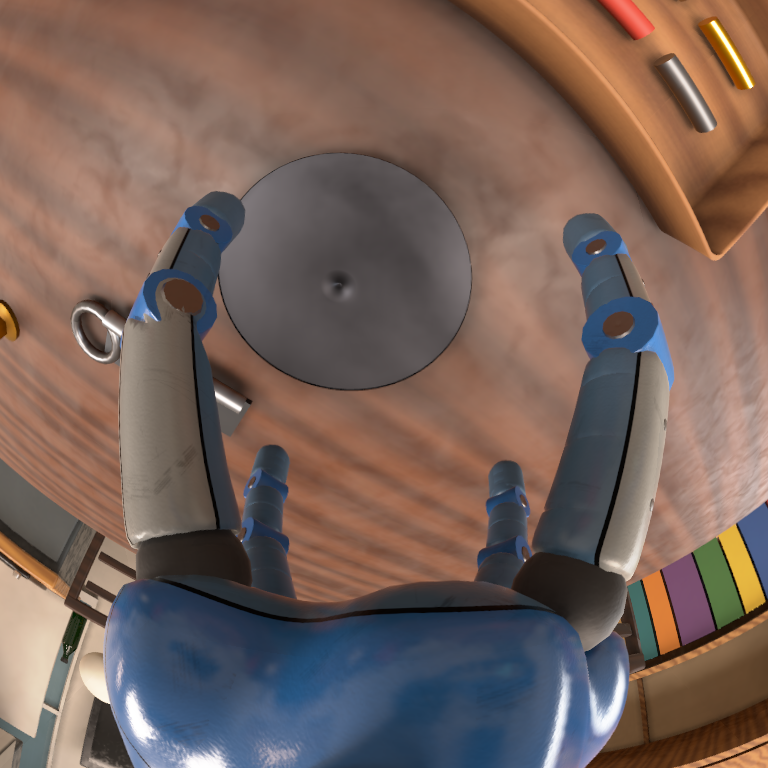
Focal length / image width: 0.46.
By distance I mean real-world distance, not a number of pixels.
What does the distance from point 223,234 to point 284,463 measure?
11.8 centimetres

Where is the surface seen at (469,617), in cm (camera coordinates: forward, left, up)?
(2.6, -0.8, -2.1)

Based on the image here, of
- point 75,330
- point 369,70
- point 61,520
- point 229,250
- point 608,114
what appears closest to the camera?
point 608,114

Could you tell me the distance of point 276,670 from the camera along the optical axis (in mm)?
27

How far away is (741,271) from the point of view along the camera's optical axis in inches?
5.35

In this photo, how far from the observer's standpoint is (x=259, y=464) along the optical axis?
162 mm

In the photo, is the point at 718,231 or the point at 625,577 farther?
the point at 718,231

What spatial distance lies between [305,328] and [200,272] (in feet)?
0.365

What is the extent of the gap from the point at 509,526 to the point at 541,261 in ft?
0.413

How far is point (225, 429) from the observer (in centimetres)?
24.3

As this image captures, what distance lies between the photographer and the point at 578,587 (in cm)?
3.7

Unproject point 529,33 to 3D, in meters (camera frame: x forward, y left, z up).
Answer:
(0.073, -0.052, 0.124)

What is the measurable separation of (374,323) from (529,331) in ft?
0.281

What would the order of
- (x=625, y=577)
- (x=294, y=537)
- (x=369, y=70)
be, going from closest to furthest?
(x=625, y=577) → (x=369, y=70) → (x=294, y=537)

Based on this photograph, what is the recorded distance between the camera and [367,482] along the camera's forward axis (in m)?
0.275

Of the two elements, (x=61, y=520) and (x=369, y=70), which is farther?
(x=61, y=520)

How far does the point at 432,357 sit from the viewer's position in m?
0.187

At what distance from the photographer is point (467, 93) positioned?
0.112 metres

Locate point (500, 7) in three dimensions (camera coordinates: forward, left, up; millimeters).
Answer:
(67, -40, 130)

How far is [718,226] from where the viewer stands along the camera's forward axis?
101 millimetres

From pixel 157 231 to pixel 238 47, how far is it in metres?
0.107

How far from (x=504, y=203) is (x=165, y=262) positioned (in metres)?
0.141

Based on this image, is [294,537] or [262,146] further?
[294,537]
